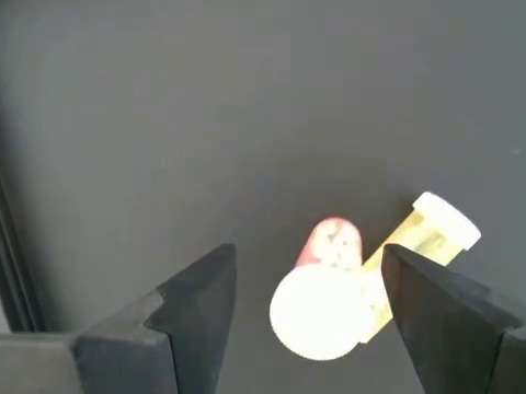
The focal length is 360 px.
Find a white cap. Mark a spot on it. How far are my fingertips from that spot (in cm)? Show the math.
Where the fingertips would meet: at (308, 262), depth ≈ 11.0 cm
White cap: at (444, 217), depth ≈ 13.4 cm
Forward = object depth - fingertip depth = 13.4 - 11.0 = 2.4 cm
Right of the fingertips ≈ 5.4 cm
Down from the fingertips ≈ -1.3 cm
Distance = √(forward² + right² + down²) = √(2.4² + 5.4² + (-1.3)²) = 6.1 cm
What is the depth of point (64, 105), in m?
0.157
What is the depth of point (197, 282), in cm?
7.6
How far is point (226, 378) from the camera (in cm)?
15.8
